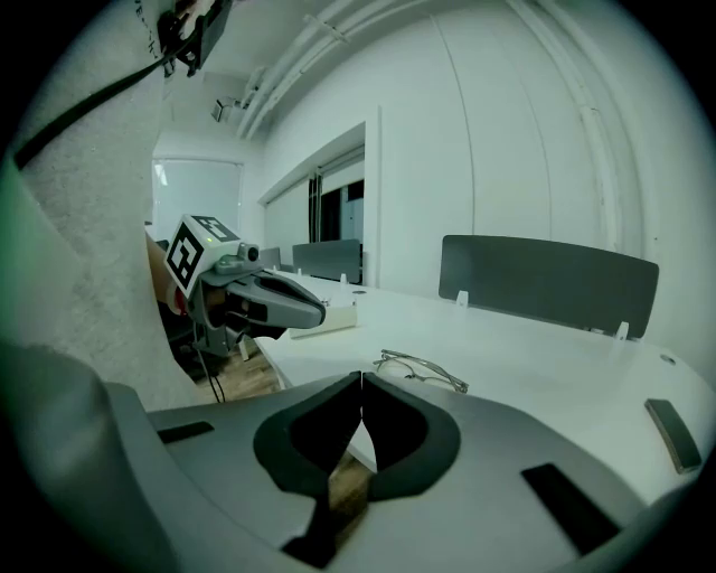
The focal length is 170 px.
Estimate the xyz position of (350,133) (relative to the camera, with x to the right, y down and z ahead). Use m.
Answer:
(-0.077, -1.107, 0.951)

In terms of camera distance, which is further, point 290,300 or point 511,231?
point 511,231

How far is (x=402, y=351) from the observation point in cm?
32.2

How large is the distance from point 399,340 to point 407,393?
30.0 centimetres

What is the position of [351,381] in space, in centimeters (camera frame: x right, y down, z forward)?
(-0.6, 5.9, 10.1)

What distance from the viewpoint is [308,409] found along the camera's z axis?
63 mm

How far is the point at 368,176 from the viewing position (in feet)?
2.880

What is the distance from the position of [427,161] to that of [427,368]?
874mm

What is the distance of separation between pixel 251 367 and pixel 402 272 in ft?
4.765

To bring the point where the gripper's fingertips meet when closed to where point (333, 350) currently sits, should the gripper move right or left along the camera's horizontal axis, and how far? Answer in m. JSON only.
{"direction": "left", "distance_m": 0.048}

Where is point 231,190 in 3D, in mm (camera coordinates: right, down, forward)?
(-1963, -1482, 1956)

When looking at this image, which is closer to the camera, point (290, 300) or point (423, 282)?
point (290, 300)

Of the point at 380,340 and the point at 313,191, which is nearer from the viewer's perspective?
the point at 380,340

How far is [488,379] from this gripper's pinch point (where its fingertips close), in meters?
0.265

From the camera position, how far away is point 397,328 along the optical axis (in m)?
0.425

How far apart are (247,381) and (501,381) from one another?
153.2 cm

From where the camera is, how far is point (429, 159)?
0.661 m

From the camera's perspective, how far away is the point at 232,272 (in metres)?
0.166

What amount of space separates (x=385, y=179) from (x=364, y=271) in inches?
21.21

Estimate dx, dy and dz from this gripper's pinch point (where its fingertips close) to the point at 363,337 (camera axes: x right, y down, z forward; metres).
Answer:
(0.010, 0.058, 0.275)

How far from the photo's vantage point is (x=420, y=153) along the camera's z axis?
681 mm

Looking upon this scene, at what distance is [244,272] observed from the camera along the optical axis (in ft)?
0.611

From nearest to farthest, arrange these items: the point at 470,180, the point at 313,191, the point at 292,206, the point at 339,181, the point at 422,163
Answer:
the point at 470,180, the point at 422,163, the point at 339,181, the point at 313,191, the point at 292,206

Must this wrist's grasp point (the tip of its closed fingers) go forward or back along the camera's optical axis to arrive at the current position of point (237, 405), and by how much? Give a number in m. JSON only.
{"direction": "back", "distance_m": 0.053}

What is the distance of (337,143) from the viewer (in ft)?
3.514

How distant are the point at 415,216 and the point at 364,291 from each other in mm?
449

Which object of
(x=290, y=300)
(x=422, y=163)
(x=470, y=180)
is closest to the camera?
(x=290, y=300)
